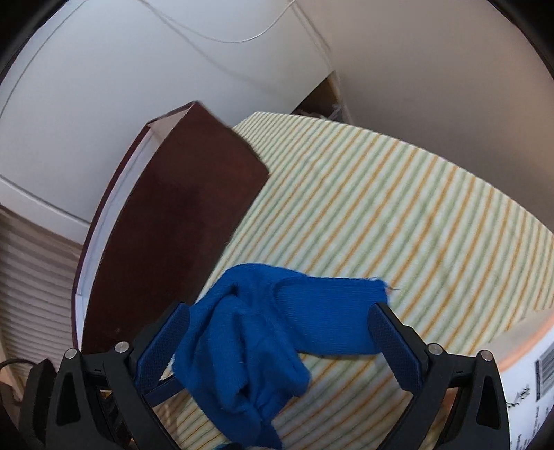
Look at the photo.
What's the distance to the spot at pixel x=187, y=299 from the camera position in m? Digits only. 0.176
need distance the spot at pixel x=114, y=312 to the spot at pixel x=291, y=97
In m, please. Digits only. 0.469
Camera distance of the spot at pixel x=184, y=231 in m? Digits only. 0.149
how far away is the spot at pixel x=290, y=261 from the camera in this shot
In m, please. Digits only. 0.159
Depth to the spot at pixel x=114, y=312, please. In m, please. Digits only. 0.124
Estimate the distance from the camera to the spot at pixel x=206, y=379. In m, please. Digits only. 0.109
